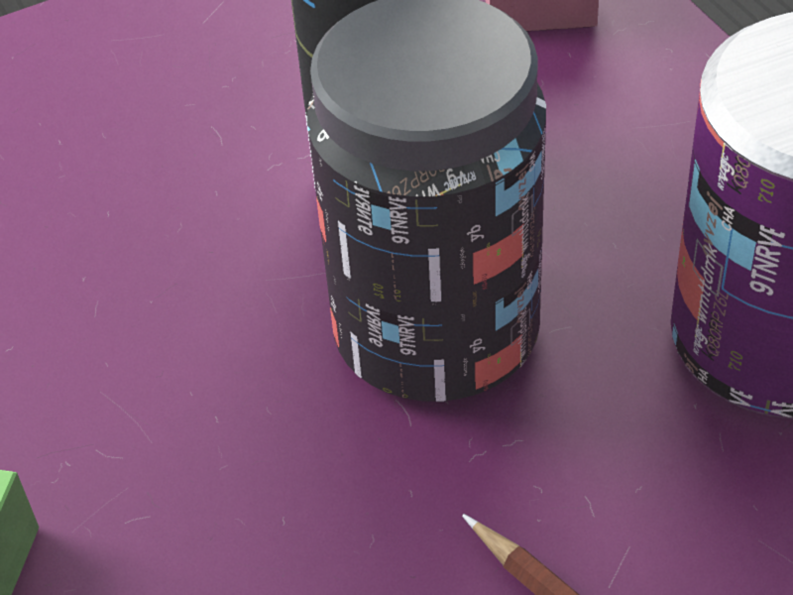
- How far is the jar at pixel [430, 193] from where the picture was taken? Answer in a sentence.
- I'd say 42.6 centimeters.
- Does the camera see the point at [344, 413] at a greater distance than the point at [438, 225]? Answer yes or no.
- Yes.
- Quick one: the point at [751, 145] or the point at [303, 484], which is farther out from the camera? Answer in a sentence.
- The point at [303, 484] is deeper.
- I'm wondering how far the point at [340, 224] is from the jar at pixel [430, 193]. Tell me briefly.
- Roughly 3.7 centimeters in a straight line.
